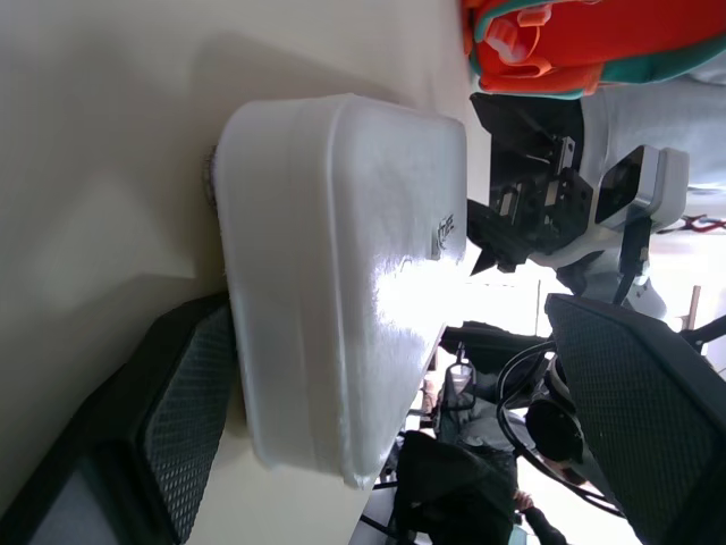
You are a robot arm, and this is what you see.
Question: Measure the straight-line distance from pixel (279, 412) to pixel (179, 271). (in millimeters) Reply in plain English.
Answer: Going straight from pixel (279, 412) to pixel (179, 271) covers 32 mm.

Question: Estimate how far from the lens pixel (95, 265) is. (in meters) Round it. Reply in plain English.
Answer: Measured from the camera, pixel (95, 265) is 0.07 m away.

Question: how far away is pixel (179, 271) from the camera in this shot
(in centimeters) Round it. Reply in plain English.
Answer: The estimated depth of pixel (179, 271) from the camera is 8 cm.

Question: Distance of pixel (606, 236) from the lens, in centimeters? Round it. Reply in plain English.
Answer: The camera is separated from pixel (606, 236) by 26 cm.

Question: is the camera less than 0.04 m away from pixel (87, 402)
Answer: No.

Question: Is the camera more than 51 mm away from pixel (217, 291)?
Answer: Yes.

